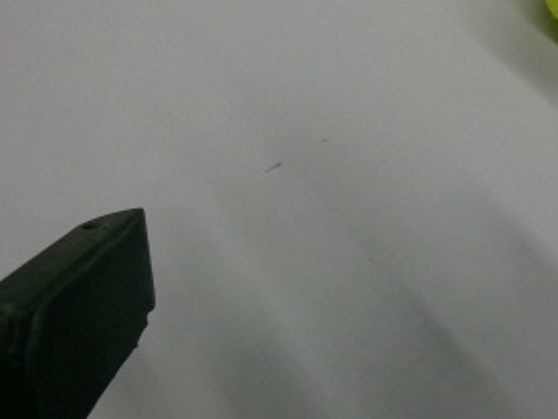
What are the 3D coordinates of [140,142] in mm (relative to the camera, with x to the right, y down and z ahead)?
(-44, -21, 145)

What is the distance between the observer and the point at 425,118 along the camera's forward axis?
0.15 m

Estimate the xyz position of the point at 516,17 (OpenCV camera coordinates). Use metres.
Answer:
(0.098, -0.079, 0.168)

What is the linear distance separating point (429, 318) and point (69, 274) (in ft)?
0.31

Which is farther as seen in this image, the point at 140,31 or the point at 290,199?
the point at 140,31

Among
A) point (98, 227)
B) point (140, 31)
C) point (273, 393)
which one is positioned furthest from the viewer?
point (140, 31)

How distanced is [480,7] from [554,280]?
114 mm

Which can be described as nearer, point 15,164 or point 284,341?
point 284,341

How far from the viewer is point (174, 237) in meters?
0.13

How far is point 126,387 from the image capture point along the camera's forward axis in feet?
0.39

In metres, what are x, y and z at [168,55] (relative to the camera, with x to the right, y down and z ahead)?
(-0.039, -0.055, 0.159)

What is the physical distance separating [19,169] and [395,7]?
145mm

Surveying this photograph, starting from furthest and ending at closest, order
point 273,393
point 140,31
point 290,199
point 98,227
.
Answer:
point 140,31 > point 290,199 > point 273,393 > point 98,227

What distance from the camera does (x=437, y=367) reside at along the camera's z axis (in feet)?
0.38

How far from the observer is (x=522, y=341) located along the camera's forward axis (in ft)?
0.39

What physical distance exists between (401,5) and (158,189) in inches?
4.67

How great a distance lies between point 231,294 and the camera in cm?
12.6

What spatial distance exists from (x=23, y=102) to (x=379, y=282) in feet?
0.42

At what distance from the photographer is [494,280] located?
0.13 meters

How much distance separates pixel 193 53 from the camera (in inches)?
6.28

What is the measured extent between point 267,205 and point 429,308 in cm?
5.7

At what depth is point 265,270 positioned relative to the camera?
0.422 ft
